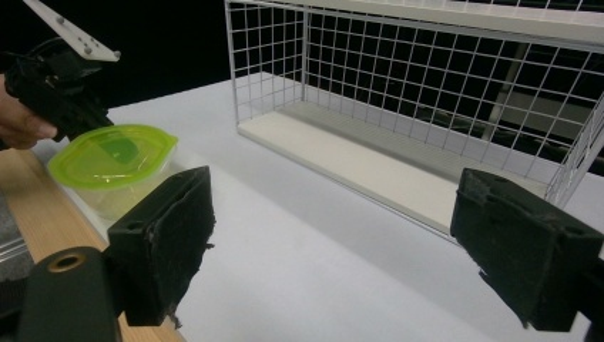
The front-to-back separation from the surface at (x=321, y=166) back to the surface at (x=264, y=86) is 28.6 cm.
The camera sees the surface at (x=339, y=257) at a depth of 28.7 cm.
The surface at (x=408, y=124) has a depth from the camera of 51.9 cm.
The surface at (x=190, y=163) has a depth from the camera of 41.1 cm.
